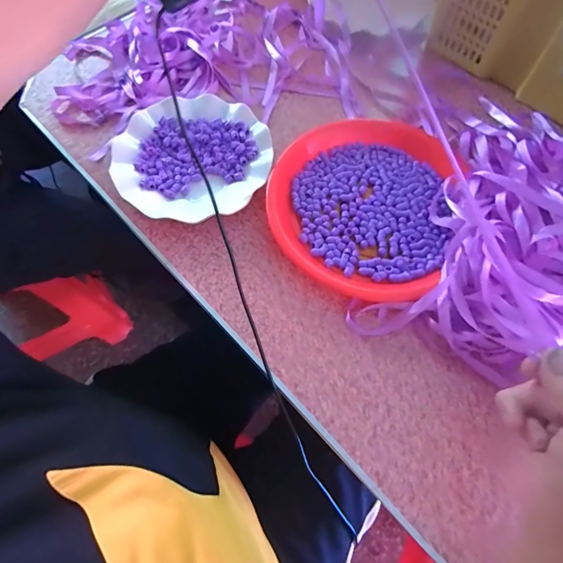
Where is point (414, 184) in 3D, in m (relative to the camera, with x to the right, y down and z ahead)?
(0.152, -0.113, 0.422)

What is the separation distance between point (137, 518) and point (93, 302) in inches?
35.86

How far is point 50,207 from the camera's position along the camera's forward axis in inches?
25.05

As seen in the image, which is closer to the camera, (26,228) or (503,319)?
(503,319)

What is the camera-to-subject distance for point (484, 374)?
13.48 inches

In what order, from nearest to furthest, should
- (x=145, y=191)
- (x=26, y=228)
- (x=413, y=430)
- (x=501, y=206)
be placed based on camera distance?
(x=413, y=430)
(x=501, y=206)
(x=145, y=191)
(x=26, y=228)

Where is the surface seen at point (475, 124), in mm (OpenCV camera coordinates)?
(241, -196, 459)

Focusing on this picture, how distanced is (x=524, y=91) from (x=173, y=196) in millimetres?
473

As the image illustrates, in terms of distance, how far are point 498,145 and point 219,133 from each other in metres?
0.323

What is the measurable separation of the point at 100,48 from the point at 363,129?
40.5 centimetres

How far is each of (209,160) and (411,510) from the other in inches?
15.70

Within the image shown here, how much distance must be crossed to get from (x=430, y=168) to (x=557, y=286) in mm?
184

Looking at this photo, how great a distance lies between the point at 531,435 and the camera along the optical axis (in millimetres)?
275

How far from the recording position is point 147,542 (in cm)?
22.4

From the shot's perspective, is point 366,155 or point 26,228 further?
point 26,228

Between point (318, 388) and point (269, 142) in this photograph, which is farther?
point (269, 142)

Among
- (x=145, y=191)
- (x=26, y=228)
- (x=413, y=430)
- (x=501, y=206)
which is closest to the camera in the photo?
(x=413, y=430)

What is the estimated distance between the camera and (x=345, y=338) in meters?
0.355

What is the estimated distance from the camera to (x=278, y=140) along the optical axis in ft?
1.524

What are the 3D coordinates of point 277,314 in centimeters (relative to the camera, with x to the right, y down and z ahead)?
(-0.4, 3.2, 36.3)

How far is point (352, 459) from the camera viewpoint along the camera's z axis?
12.28 inches

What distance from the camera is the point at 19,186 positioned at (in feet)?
2.116

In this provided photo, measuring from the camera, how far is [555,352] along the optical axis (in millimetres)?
257
